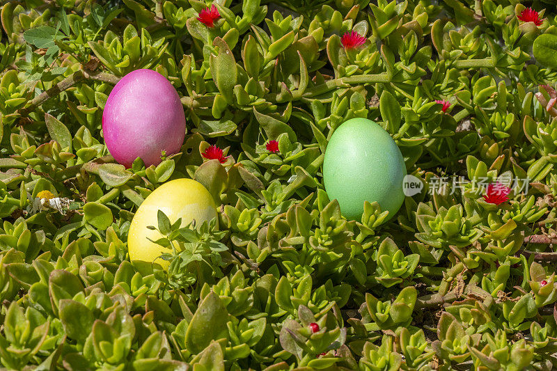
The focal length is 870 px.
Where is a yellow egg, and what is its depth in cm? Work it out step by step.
Location: (174, 209)
Opposite edges: (128, 251), (202, 185)
Apparent size = sqrt((202 - 128)^2 + (251 - 185)^2) = 99 px
Physical size: about 4.9 cm
Distance = focal length * physical size / apparent size = 870 * 4.9 / 99 = 43.1 cm
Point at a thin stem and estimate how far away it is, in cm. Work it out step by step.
Location: (69, 85)
Opposite edges: (19, 111), (116, 76)
Apparent size = sqrt((116 - 19)^2 + (111 - 76)^2) = 103 px
Physical size: about 6.1 cm
Distance = focal length * physical size / apparent size = 870 * 6.1 / 103 = 51.5 cm
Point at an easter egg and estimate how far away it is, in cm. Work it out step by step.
Location: (363, 168)
Opposite edges: (351, 119), (388, 217)
Apparent size = sqrt((388 - 351)^2 + (217 - 119)^2) = 105 px
Physical size: about 5.5 cm
Distance = focal length * physical size / apparent size = 870 * 5.5 / 105 = 45.6 cm
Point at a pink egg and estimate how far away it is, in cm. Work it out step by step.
Location: (143, 118)
Opposite edges: (130, 166), (149, 69)
Apparent size = sqrt((149 - 130)^2 + (166 - 69)^2) = 99 px
Physical size: about 5.3 cm
Distance = focal length * physical size / apparent size = 870 * 5.3 / 99 = 46.6 cm
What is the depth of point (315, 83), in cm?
51.3
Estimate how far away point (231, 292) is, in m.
0.422
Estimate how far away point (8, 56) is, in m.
0.545
